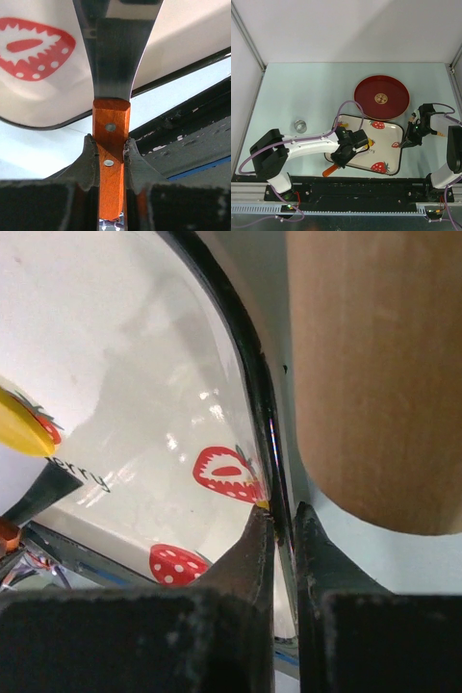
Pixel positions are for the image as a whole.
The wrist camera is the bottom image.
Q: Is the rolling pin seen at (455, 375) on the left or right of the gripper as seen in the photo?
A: right
